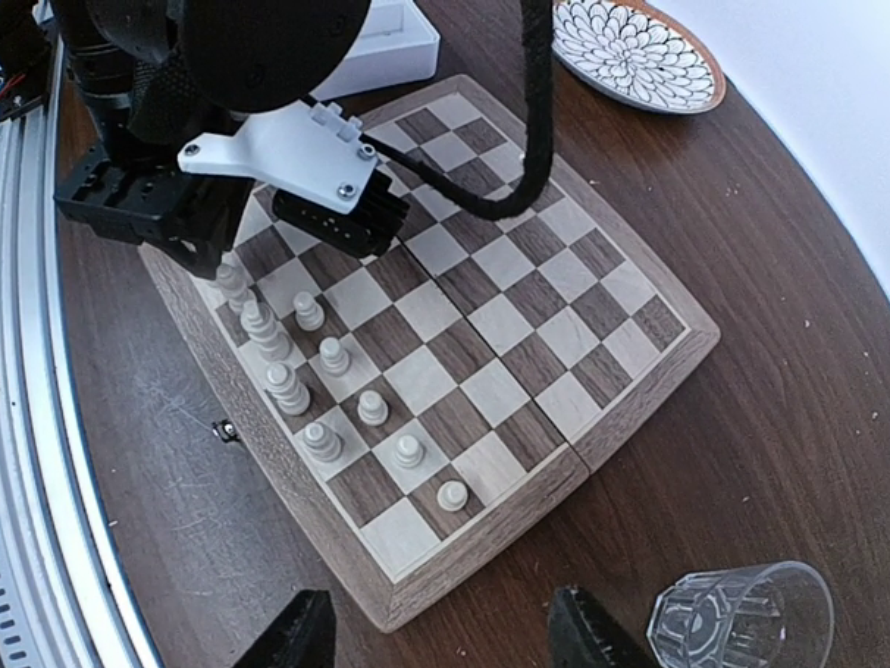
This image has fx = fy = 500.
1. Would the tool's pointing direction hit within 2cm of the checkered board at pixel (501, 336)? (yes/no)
No
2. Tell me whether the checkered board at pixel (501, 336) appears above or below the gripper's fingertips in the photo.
Above
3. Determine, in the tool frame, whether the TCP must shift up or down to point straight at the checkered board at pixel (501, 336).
Down
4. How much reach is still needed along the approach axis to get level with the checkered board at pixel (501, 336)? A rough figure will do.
Roughly 0.20m
